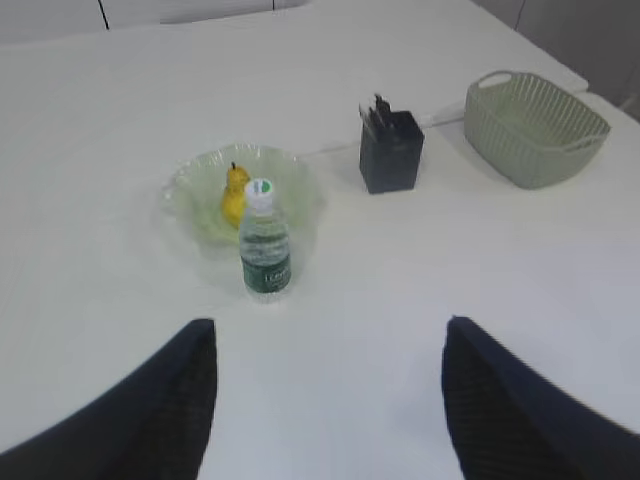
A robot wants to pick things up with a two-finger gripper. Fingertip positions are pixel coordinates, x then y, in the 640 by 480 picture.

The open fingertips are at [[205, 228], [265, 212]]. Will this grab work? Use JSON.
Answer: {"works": false, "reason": "finger_hits_object"}

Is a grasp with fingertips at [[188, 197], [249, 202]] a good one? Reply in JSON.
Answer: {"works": false, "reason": "finger_hits_object"}

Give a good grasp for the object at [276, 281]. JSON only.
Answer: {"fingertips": [[234, 219], [289, 200]]}

